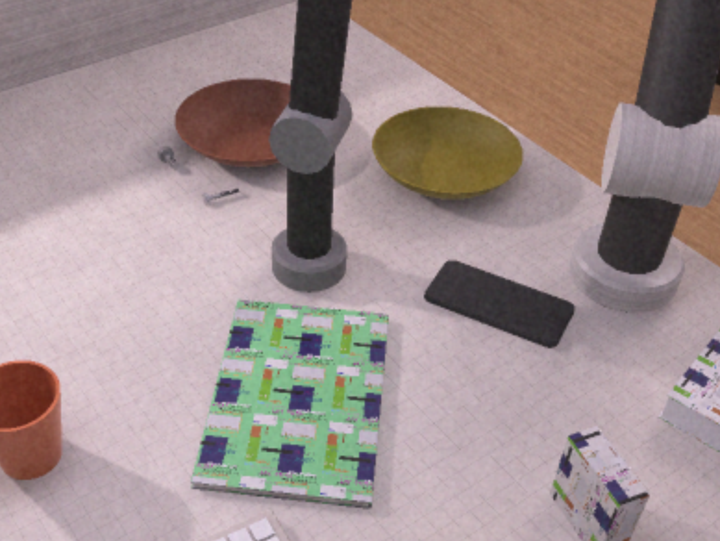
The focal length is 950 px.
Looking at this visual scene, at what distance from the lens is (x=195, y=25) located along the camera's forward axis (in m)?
1.390

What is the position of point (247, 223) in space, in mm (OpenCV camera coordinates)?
(-129, -53, 1075)

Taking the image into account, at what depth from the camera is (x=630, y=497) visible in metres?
0.726

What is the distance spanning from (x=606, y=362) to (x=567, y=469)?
190mm

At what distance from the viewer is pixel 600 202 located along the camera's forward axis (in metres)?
1.134

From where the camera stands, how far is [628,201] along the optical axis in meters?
0.942

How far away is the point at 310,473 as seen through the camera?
2.665 ft

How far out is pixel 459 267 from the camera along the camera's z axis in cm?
102.4

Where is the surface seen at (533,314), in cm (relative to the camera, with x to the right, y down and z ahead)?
(17.7, 4.5, 97.6)

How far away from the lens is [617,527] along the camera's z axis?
0.746m

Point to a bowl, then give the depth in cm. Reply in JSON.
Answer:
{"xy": [234, 121], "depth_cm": 122.0}

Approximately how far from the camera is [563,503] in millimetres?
803

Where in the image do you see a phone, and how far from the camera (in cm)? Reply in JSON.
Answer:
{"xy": [500, 302], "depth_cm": 98.6}
